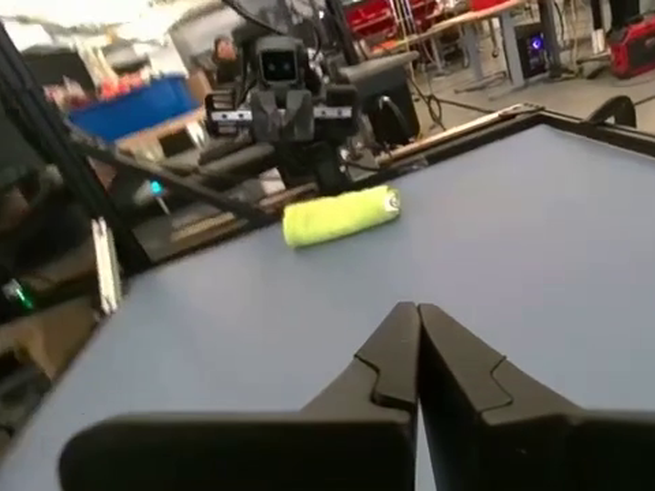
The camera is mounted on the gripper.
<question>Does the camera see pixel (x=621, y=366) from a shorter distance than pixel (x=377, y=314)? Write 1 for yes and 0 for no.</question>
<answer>1</answer>
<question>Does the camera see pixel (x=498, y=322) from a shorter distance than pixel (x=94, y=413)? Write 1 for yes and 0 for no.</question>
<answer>1</answer>
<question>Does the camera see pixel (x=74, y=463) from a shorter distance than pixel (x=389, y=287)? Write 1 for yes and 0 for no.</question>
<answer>1</answer>
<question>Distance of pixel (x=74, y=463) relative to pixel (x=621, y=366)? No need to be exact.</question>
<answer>Approximately 30 cm.</answer>
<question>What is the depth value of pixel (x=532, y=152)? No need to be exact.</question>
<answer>It's roughly 58 cm from the lens.</answer>
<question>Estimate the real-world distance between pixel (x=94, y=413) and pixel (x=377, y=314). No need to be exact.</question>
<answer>That's roughly 28 cm.</answer>
